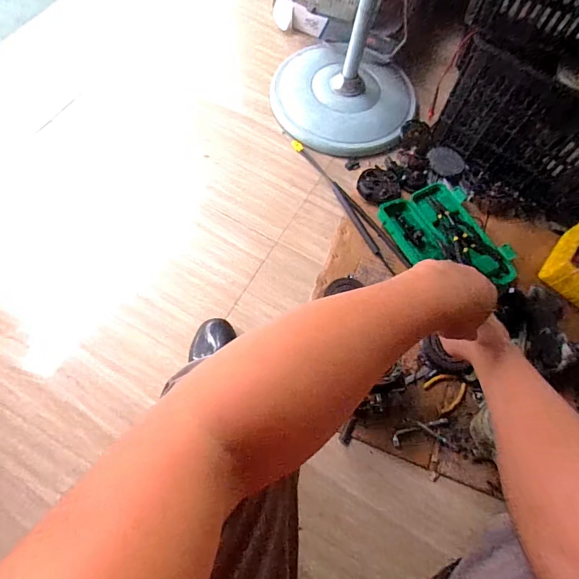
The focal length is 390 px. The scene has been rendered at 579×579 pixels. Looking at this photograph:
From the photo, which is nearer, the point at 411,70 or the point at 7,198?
the point at 7,198

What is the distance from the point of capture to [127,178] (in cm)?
100.5

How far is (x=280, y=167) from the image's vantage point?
1.00 meters

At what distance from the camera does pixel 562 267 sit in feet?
2.75

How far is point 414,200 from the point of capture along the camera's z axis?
98.2 centimetres

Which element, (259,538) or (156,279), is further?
(156,279)

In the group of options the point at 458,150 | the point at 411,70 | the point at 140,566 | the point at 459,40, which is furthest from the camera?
the point at 411,70

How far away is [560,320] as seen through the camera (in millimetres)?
905

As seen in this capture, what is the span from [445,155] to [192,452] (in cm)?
103.7

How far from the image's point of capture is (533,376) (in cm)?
39.0

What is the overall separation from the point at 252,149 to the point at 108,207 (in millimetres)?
386

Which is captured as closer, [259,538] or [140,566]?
[140,566]

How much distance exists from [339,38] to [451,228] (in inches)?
28.35

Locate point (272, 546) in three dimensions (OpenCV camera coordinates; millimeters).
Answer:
(-13, 199, 306)

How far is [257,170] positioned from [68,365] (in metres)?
0.61

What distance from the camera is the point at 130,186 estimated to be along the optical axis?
996 millimetres

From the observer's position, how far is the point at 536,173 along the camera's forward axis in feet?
3.08

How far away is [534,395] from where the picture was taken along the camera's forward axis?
363mm

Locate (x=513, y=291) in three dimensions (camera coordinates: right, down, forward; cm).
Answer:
(46.6, 0.5, 81.9)

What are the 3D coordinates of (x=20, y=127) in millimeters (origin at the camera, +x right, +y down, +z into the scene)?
(-699, -421, 1023)

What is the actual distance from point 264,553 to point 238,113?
1030 millimetres

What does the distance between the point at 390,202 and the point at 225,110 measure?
0.51 m

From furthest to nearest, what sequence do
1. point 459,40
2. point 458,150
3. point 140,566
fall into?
point 458,150
point 459,40
point 140,566
